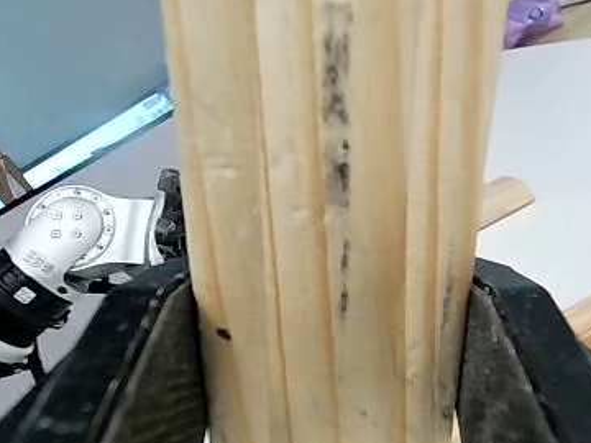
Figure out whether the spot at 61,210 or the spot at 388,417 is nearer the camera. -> The spot at 388,417.
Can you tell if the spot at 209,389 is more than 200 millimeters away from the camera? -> Nope.
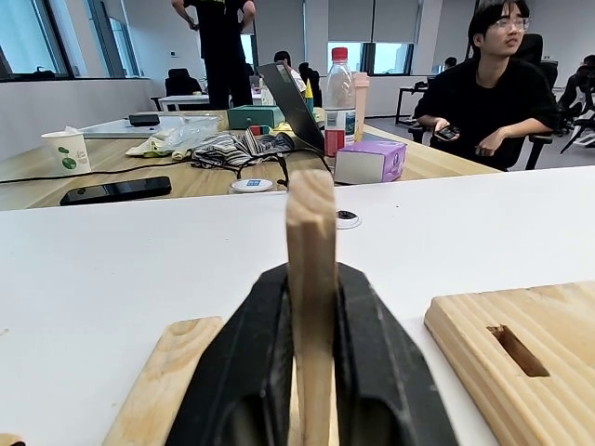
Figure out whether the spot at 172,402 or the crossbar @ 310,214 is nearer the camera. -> The crossbar @ 310,214.
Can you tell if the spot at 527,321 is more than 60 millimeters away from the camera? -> Yep.
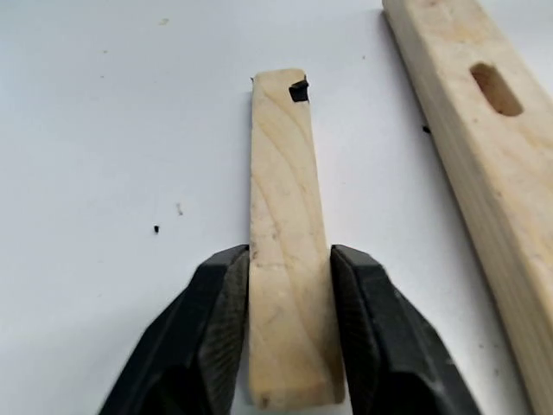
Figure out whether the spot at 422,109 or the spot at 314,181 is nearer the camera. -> The spot at 314,181.
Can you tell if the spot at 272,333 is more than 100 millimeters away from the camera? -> Nope.
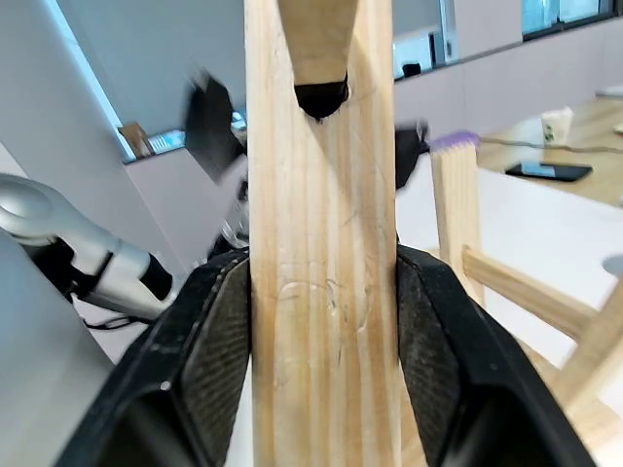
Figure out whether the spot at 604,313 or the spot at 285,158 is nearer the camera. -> The spot at 285,158.
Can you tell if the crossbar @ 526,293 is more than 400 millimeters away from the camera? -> Nope.
